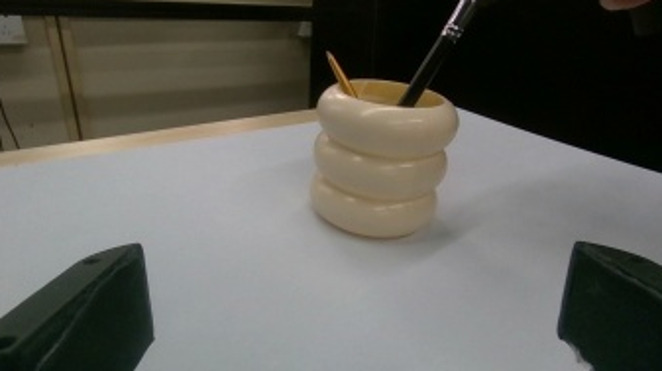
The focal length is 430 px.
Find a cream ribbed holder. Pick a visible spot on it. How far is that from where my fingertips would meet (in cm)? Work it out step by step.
Where the fingertips would meet: pixel (348, 258), depth: about 11.4 cm
Cream ribbed holder: pixel (384, 142), depth: about 27.9 cm
Forward = object depth - fingertip depth = 27.9 - 11.4 = 16.5 cm
Right of the fingertips: about 3.7 cm
Down from the fingertips: about -6.5 cm
Total distance = sqrt(forward^2 + right^2 + down^2) = sqrt(16.5^2 + 3.7^2 + (-6.5)^2) = 18.1 cm
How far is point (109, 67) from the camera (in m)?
1.391
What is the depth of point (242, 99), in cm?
174.6
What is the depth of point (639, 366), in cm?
6.9
